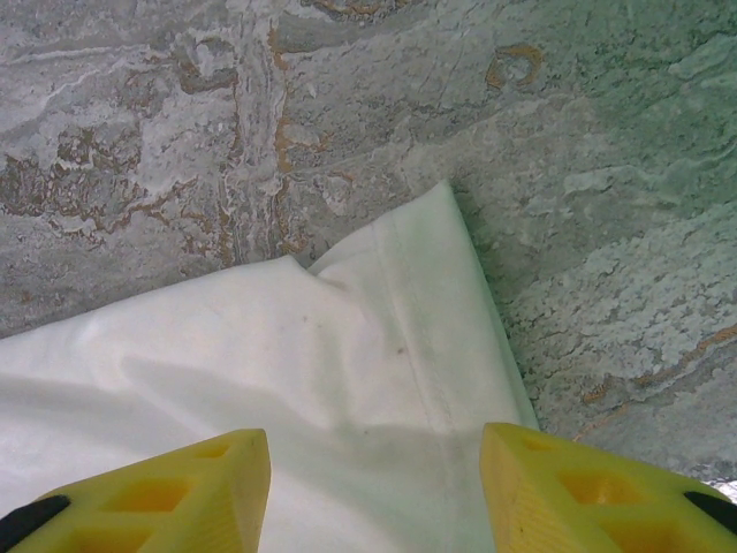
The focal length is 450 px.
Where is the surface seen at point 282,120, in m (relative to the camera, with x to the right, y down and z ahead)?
(-0.029, -0.052, 0.148)

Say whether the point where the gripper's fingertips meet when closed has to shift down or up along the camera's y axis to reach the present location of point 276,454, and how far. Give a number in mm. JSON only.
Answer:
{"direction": "down", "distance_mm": 31}

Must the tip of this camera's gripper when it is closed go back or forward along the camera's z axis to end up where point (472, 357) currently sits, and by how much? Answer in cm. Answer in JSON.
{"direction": "forward", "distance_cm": 4.0}

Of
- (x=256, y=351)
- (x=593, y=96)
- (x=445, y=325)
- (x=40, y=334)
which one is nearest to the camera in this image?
(x=593, y=96)

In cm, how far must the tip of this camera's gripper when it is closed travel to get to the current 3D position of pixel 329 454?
7.2

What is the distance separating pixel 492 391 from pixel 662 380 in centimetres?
4.4

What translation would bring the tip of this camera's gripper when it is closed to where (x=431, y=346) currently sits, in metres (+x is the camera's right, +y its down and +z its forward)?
(0.018, -0.014, 0.044)

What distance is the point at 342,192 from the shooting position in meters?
0.144

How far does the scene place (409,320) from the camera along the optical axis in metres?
0.139

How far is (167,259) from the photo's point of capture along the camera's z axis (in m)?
0.178

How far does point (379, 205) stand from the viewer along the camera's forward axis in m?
0.140

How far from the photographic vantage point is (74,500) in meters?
0.064

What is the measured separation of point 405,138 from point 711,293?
90mm

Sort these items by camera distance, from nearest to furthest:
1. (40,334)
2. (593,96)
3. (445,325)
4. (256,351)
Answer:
(593,96) → (445,325) → (256,351) → (40,334)

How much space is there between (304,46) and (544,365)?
122 millimetres

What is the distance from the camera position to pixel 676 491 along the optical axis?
6.3 cm

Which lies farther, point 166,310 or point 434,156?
point 166,310

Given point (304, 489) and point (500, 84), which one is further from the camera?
point (304, 489)

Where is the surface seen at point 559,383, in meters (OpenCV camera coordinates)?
(0.054, 0.030, 0.128)

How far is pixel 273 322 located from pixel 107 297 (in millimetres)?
88

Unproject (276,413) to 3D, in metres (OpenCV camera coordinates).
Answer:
(-0.034, 0.050, 0.165)

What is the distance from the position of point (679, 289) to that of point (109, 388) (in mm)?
210

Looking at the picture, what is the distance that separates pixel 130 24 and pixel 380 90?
105mm

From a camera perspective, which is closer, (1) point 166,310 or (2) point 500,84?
(2) point 500,84

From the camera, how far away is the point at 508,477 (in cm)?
7.8

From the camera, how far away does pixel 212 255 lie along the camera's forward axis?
169 millimetres

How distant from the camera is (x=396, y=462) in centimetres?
14.9
